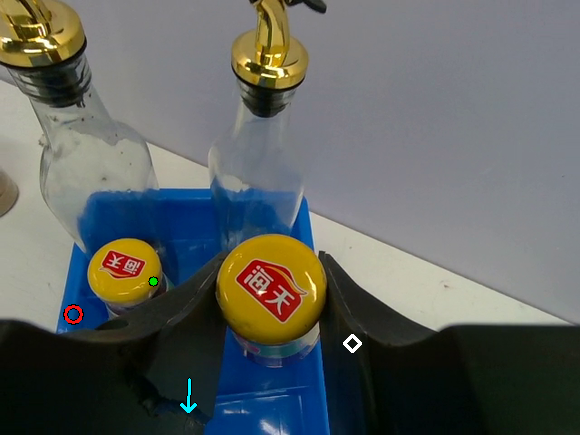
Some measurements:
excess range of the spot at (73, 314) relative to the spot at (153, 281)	8.5 cm
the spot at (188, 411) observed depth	8.6 cm
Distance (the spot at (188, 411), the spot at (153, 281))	10.0 cm
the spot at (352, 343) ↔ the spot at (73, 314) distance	26.2 cm
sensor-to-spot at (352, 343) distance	6.7 cm
